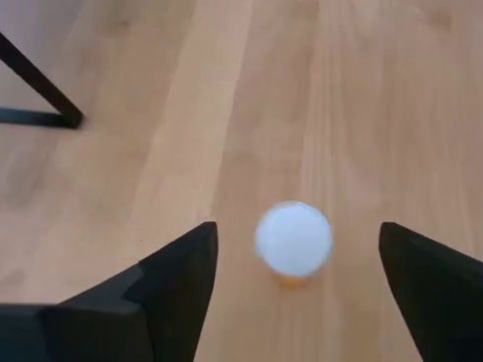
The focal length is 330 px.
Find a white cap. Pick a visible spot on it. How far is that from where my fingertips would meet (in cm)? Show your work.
Where the fingertips would meet: at (297, 241), depth ~ 11.0 cm
White cap: at (293, 238), depth ~ 11.1 cm
Ahead = object depth - fingertip depth = 11.1 - 11.0 = 0.1 cm
Right of the fingertips ~ -0.1 cm
Down from the fingertips ~ -0.1 cm
Distance = sqrt(ahead**2 + right**2 + down**2) = sqrt(0.1**2 + (-0.1)**2 + (-0.1)**2) = 0.2 cm
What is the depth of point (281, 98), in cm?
20.9
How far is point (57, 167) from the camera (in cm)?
20.0
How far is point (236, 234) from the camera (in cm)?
17.6
